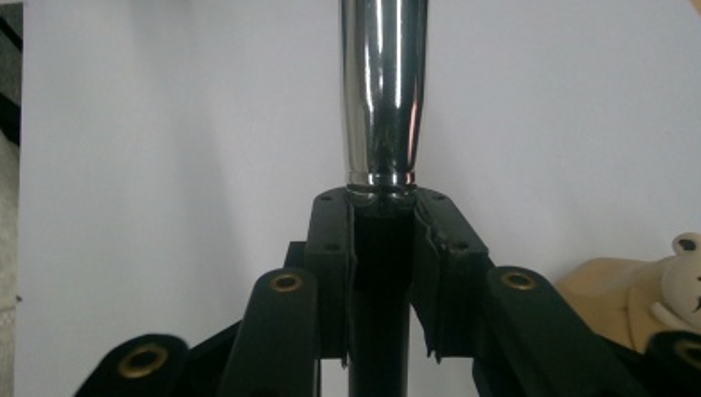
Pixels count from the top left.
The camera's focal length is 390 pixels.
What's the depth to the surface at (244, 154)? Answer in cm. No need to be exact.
23 cm

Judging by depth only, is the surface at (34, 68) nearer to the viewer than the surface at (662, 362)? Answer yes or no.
No

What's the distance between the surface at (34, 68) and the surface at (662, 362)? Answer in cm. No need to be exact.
32 cm

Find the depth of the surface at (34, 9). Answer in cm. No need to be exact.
25 cm

